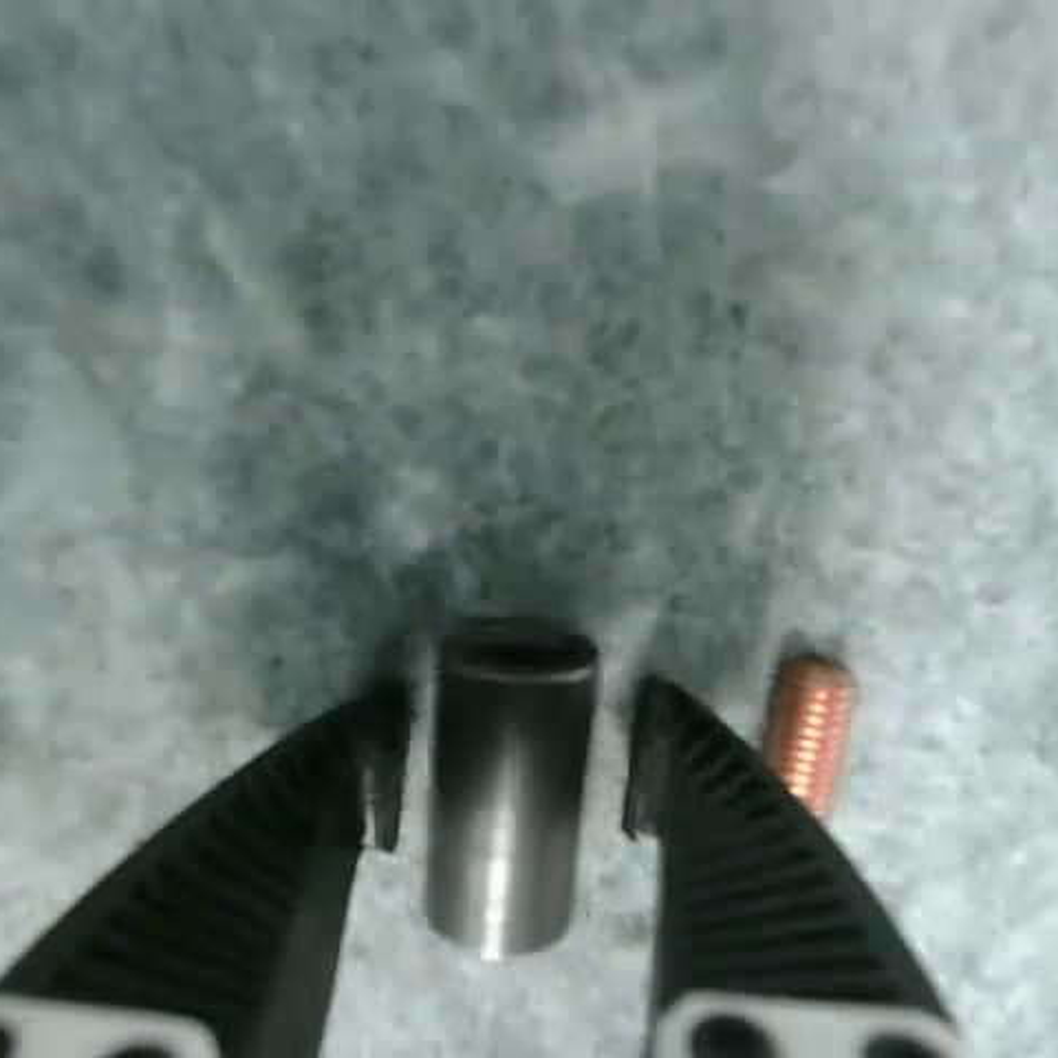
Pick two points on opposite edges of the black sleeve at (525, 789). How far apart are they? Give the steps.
Physical span ≈ 2.0 cm
Edge pixels: (432, 785), (582, 792)
Span in the image = √((582 − 432)² + (792 − 785)²) = 150 px
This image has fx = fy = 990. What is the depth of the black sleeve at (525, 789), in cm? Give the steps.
Depth = focal length × physical span ÷ span in the image = 990 × 2.0 ÷ 150 = 13.2 cm
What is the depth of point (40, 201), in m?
0.119
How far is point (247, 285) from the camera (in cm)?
12.4
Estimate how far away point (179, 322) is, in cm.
12.5
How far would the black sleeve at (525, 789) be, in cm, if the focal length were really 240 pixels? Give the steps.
Depth = focal length × physical span ÷ span in the image = 240 × 2.0 ÷ 150 = 3.2 cm
